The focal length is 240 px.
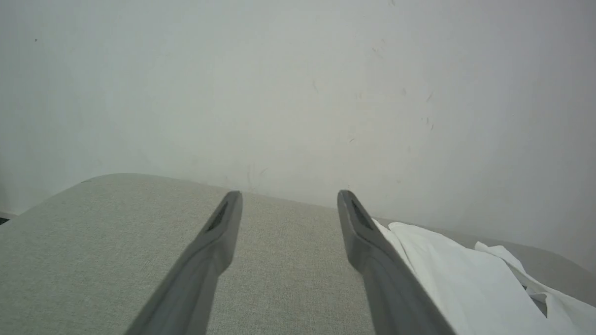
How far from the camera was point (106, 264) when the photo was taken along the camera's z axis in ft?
0.860

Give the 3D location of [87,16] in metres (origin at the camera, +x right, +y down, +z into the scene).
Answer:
(-0.449, -0.324, 0.488)

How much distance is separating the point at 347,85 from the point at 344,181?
0.778 ft

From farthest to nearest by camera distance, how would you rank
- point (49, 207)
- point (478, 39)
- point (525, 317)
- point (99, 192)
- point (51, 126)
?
point (51, 126)
point (478, 39)
point (99, 192)
point (49, 207)
point (525, 317)

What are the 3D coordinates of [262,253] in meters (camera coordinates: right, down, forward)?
(-0.045, 0.111, 0.314)

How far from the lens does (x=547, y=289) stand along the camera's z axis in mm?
320

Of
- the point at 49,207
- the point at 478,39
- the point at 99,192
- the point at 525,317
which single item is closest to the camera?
the point at 525,317

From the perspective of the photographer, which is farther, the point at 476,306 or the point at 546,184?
the point at 546,184

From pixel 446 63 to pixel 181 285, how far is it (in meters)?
0.625

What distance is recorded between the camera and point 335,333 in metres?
0.233

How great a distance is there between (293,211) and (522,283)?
0.372 meters

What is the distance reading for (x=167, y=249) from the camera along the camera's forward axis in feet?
0.968

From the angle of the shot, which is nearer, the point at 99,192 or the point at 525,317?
the point at 525,317

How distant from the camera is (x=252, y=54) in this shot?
514 millimetres

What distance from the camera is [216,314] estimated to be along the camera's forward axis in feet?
0.760

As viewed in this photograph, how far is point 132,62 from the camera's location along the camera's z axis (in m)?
0.524

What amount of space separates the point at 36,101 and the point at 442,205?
1.063m

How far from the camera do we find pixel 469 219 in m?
0.660

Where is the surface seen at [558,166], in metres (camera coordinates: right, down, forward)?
(0.676, -0.003, 0.593)

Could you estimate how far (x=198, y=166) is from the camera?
0.615 meters

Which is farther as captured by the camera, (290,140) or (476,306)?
(290,140)

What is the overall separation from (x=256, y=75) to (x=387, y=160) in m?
0.370

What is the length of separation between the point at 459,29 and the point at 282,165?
19.21 inches
